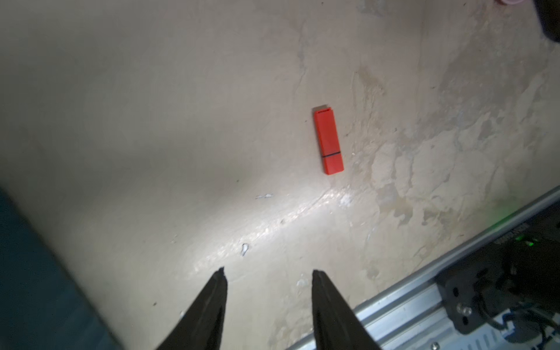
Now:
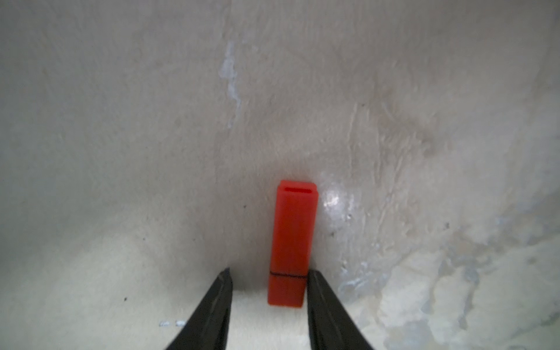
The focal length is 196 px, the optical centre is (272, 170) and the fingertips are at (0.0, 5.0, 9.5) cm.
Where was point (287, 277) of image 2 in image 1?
[333, 155]
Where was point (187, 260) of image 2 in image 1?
[275, 153]
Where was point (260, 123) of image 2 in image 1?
[313, 79]
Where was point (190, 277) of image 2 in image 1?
[276, 164]
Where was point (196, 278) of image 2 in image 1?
[279, 164]
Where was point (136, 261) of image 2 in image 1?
[246, 155]
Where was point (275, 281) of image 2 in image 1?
[325, 160]
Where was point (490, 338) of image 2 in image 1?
[423, 191]
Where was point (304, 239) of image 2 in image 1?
[335, 135]
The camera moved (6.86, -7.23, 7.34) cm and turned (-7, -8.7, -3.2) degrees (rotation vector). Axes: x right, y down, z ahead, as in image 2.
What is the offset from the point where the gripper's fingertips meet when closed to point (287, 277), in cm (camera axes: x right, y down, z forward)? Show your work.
In image 1: (333, 155)
Lens distortion: small
Without the rotation = (333, 155) rotated by (7, 8.7, 3.2) degrees = (370, 133)
Disparity in y = 133 − 277 = -144 px
Pixels from centre = 133 − 170 = -37 px
Depth = (focal length × move down − pixels from centre × move ahead) ÷ disparity = (196 × (-7.23) − (-37) × 7.34) ÷ (-144) = (-1417.08 − (-271.58)) ÷ (-144) = -1145.5 ÷ (-144) = 8.0 cm
Right of the camera ≈ 0.6 cm
Down from the camera ≈ 4.1 cm
Offset = (right, down, depth) − fingertips = (0.6, 4.1, 8.0) − (0.0, 5.0, 9.5) = (0.6, -0.9, -1.5) cm
Would closing now pinch that exact spot? maybe
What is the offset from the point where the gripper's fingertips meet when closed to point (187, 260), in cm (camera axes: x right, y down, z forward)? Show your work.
In image 1: (275, 153)
Lens distortion: small
Without the rotation = (275, 153) rotated by (7, 8.7, 3.2) degrees = (307, 129)
Disparity in y = 129 − 260 = -131 px
Pixels from centre = 129 − 170 = -41 px
Depth = (focal length × move down − pixels from centre × move ahead) ÷ disparity = (196 × (-7.23) − (-41) × 7.34) ÷ (-131) = (-1417.08 − (-300.94)) ÷ (-131) = -1116.14 ÷ (-131) = 8.5 cm
Right of the camera ≈ -3.7 cm
Down from the camera ≈ 3.7 cm
Offset = (right, down, depth) − fingertips = (-3.7, 3.7, 8.5) − (0.0, 5.0, 9.5) = (-3.7, -1.3, -1.0) cm
Would closing now pinch that exact spot? maybe
